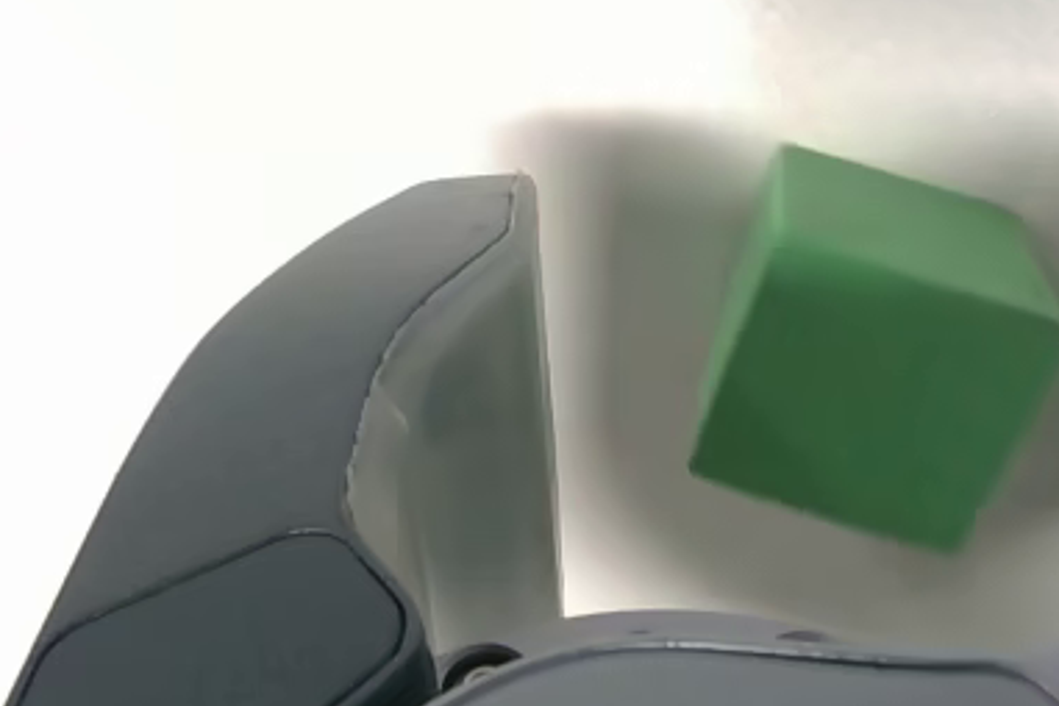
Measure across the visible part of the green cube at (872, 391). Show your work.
True size ≈ 5.5 cm
Opposite edges: (830, 521), (941, 186)
Size in the image = √((941 − 830)² + (521 − 186)²) = 353 px
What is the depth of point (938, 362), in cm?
14.3
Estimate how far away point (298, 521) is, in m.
0.078
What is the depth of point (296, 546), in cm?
7.6
